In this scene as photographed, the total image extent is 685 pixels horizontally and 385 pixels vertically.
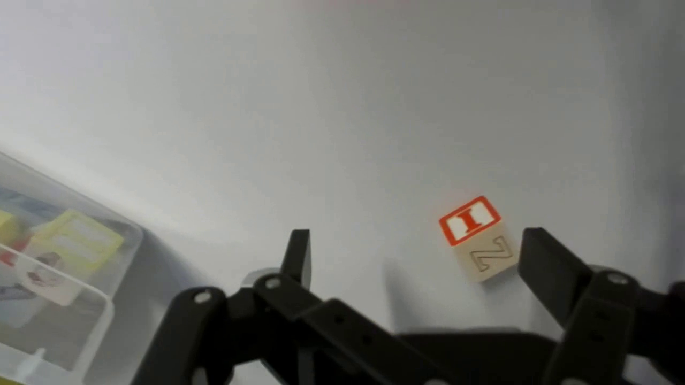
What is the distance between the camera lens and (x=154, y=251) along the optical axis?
0.778ft

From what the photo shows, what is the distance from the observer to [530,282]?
0.500 feet

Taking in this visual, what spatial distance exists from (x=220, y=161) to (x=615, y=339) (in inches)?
7.37

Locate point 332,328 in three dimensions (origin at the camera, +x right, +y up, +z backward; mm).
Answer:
(-3, -30, -88)

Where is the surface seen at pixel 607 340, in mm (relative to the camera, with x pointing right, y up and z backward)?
(56, -31, -84)

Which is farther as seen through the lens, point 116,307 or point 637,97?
point 116,307

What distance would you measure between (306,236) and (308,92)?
0.085 meters

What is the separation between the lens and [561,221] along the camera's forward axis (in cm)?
23.9

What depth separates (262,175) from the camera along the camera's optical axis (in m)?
0.218

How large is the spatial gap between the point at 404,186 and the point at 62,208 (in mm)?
191

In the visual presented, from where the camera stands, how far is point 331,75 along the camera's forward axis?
0.196m

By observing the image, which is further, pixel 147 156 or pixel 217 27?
pixel 147 156

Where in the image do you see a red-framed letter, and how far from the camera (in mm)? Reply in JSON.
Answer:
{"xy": [484, 243], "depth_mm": 212}

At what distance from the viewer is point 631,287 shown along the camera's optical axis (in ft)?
0.366

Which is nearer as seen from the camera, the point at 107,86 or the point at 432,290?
the point at 107,86

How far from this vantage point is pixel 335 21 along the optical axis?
0.185 m

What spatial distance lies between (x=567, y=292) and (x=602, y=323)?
0.041 m

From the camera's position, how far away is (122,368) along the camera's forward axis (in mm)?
281
